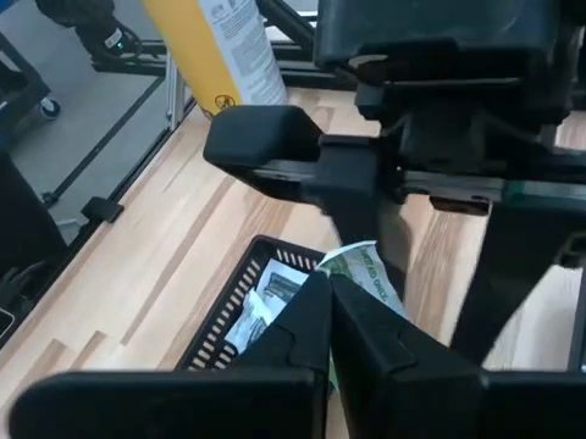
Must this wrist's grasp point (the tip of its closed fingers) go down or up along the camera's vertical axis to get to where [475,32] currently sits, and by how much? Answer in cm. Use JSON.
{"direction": "up", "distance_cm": 6.2}

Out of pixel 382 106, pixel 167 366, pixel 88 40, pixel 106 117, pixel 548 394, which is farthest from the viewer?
pixel 106 117

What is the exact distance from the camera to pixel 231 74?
0.42 m

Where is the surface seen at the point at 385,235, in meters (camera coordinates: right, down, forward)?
(0.037, 0.007, 0.157)

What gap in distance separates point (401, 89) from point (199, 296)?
1.026 feet

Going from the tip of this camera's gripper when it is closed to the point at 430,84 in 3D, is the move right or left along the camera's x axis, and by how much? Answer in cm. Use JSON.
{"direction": "right", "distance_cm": 2.7}

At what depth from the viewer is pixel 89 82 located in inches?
99.91

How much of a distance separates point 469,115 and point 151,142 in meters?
0.50

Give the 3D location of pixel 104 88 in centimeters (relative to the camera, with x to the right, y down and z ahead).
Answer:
(-118.0, -82.1, 244.6)

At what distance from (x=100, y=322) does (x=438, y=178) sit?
0.37 metres

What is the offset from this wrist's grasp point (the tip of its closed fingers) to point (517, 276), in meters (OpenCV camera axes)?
(0.062, -0.001, 0.018)

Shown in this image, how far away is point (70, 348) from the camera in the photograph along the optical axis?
385 millimetres

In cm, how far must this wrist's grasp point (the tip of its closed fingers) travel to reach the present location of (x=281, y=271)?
22.7

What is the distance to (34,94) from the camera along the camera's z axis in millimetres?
2297

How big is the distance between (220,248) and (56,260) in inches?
8.20

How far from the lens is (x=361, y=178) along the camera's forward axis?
0.14m

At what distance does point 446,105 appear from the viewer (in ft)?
0.38

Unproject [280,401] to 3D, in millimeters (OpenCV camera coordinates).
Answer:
(-1, 16, 34)

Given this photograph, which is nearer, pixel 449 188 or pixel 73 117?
pixel 449 188

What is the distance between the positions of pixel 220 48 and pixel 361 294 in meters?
0.37

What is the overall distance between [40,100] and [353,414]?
2851 millimetres

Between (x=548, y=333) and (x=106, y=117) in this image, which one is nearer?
(x=548, y=333)

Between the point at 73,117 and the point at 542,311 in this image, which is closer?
the point at 542,311

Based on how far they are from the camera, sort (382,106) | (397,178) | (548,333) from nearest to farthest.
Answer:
(382,106) → (397,178) → (548,333)

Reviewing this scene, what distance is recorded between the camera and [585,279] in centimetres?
26.0

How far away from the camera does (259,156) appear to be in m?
0.16

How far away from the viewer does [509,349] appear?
0.28 metres
